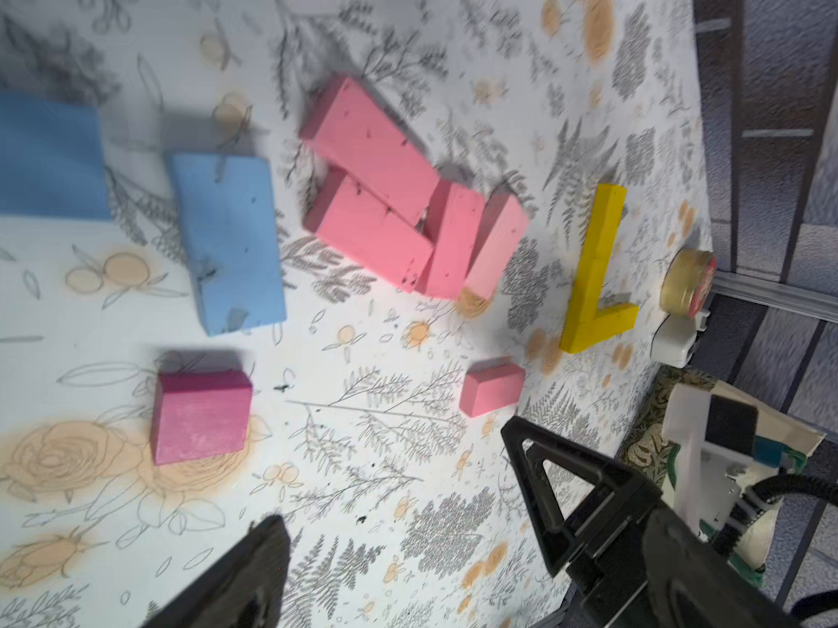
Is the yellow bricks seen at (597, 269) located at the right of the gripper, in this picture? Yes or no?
yes
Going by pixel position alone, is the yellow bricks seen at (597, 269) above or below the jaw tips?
above
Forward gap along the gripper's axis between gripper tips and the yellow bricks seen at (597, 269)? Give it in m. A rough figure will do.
0.26 m
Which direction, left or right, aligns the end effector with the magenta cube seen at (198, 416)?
left
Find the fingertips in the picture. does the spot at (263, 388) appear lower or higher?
higher
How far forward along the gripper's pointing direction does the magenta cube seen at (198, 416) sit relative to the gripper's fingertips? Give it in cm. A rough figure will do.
5 cm
